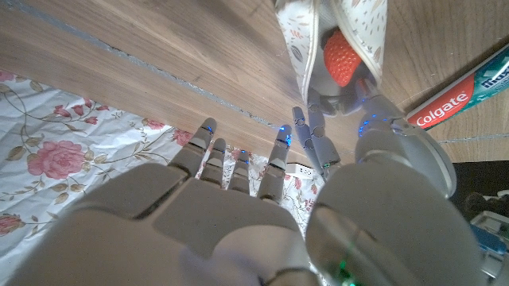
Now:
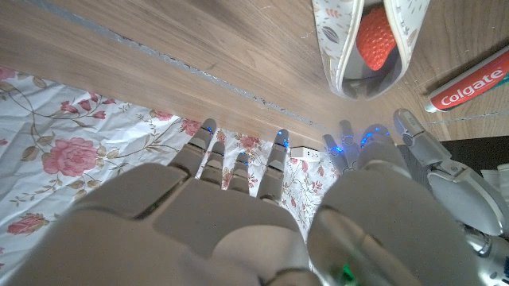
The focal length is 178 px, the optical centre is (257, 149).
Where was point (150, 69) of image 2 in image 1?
[140, 78]
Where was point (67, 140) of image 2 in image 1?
[55, 142]
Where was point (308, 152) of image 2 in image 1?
[301, 168]
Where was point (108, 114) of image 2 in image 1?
[100, 120]
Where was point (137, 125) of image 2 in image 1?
[128, 132]
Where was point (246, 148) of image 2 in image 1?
hidden
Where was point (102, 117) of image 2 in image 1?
[94, 122]
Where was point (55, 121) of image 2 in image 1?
[46, 123]
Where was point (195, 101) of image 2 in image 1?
[185, 111]
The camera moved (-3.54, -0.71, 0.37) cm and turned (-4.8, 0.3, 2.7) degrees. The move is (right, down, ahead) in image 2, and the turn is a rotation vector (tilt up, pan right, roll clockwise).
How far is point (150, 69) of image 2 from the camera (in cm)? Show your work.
Same point in image 1: (140, 78)
Lens distortion: small, but non-square pixels can throw off triangulation
Depth by eye ≈ 30.4 cm
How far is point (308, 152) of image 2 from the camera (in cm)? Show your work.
Same point in image 1: (301, 168)
Lens distortion: small
Without the rotation = (301, 168) rotated by (4.8, -0.3, -2.7) degrees = (300, 151)
Shift in x = 300 - 308 = -8 px, too small to triangulate
Depth by eye ≈ 82.4 cm
